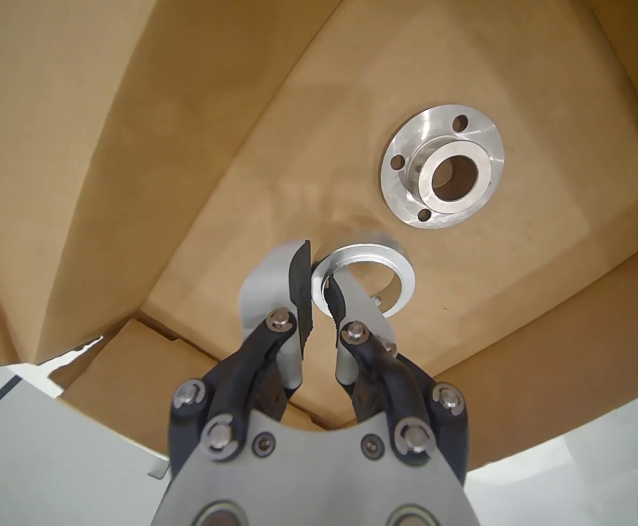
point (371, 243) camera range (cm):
11.3
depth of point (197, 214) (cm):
14.6
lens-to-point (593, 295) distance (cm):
14.2
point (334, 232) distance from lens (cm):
14.5
